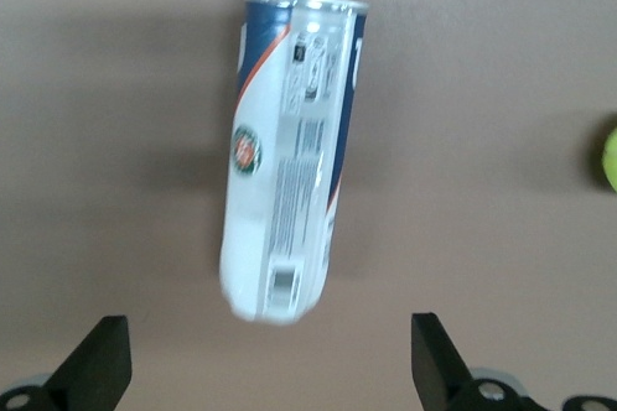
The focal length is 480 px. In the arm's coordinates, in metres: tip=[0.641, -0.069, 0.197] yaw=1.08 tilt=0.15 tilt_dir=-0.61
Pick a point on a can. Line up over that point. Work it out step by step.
Can: at (301, 41)
Spot straight below the gripper: (286, 188)
Error right in the image ≈ 0.010 m
Error up in the image ≈ 0.087 m
Image right, in the arm's axes = (cos(yaw), sin(yaw)) = (cos(1.08), sin(1.08)) = (0.471, 0.882)
Image up, in the arm's axes = (-sin(yaw), cos(yaw)) = (-0.882, 0.471)
Move = error right · image right + error up · image up = 0.010 · (0.471, 0.882) + 0.087 · (-0.882, 0.471) = (-0.072, 0.050) m
Goal = tip + move = (0.641, -0.069) + (-0.072, 0.050) = (0.569, -0.019) m
Distance to move = √((-0.072)² + 0.050²) = 0.088 m
Lined up already (within 0.02 m)? 0.088 ≥ 0.02, so no
